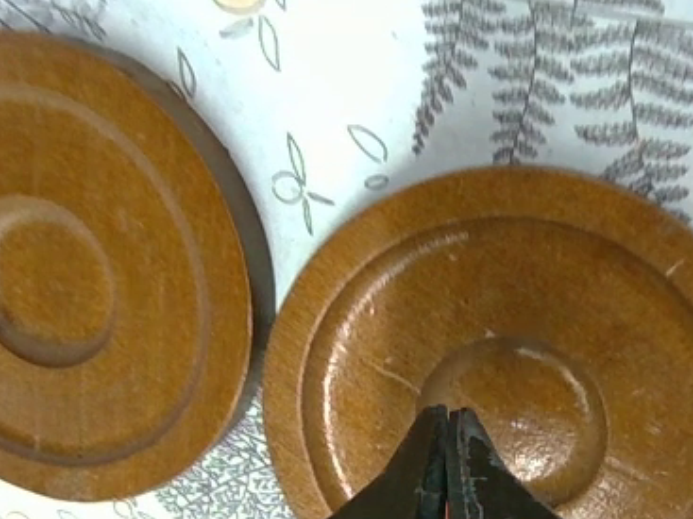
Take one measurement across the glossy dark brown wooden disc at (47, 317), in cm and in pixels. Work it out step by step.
Actual span ~ 10.7 cm
Endpoints: (47, 38), (47, 493)
Span in pixels = 493 - 38 = 455 px
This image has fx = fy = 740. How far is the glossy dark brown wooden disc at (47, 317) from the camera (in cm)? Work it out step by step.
Distance = focal length * actual span / span in pixels = 740 * 10.7 / 455 = 17.4 cm
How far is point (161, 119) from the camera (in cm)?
14.8
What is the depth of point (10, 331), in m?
0.177
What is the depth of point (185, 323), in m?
0.163
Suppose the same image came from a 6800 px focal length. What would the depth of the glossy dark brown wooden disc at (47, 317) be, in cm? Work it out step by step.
Distance = focal length * actual span / span in pixels = 6800 * 10.7 / 455 = 159.9 cm
